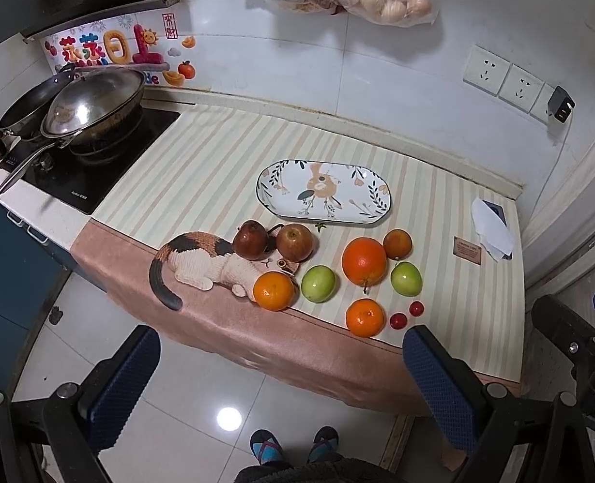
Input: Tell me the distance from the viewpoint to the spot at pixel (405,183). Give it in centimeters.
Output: Roughly 65 cm.
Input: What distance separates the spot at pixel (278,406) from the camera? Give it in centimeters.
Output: Roughly 106 cm from the viewpoint.
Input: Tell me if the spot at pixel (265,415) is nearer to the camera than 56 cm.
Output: no
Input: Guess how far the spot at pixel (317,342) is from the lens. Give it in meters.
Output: It's about 0.46 m away.
